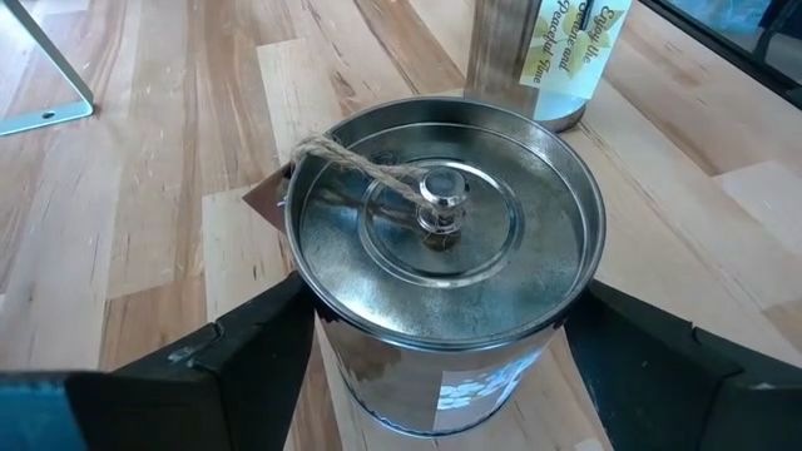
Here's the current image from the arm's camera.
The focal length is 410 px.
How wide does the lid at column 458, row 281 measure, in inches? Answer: Approximately 2.9 inches.
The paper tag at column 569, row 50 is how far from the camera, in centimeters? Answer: Roughly 18.9 centimeters from the viewpoint.
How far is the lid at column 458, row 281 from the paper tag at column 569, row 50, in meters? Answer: Estimated: 0.152 meters.
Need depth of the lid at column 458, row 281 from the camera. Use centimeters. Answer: It's roughly 9.0 centimeters from the lens.
